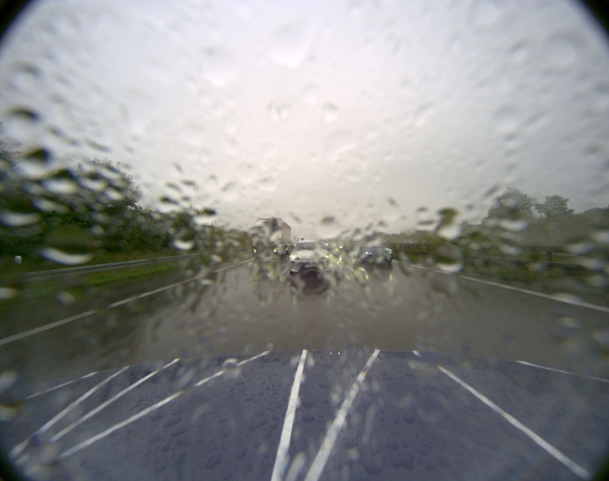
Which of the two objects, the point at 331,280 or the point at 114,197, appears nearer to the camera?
the point at 331,280

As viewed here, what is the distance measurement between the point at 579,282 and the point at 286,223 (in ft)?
75.5

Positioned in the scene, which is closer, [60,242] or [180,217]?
[60,242]

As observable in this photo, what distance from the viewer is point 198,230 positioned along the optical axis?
24.8 m

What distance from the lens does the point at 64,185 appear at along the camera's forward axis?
1058 centimetres

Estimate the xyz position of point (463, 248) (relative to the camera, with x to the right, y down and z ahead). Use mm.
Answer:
(7425, 266, 10085)

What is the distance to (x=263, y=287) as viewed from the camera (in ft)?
25.8

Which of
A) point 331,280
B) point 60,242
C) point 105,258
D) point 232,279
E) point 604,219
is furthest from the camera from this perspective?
point 604,219

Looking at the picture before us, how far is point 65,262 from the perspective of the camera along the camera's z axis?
11.1 meters

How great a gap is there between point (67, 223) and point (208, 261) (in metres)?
8.84

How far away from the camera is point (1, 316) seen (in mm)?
6131

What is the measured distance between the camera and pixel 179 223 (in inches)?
840

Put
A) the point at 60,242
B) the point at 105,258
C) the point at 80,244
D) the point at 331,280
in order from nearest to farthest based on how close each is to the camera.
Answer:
the point at 331,280 < the point at 60,242 < the point at 80,244 < the point at 105,258

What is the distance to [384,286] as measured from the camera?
7513mm

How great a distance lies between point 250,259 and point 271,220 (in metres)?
4.67

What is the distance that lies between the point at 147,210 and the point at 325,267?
17226 millimetres

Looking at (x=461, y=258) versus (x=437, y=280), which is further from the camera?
(x=437, y=280)

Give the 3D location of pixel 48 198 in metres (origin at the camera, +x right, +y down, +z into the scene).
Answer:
(-11.94, -2.05, 9.92)

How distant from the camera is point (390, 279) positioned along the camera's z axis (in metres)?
8.78

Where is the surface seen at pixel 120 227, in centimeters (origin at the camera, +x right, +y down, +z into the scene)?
(-1314, -107, 1517)

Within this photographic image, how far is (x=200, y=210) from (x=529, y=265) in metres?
29.6

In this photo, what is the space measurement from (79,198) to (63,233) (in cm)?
269

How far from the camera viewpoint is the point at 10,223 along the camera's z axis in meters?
9.07
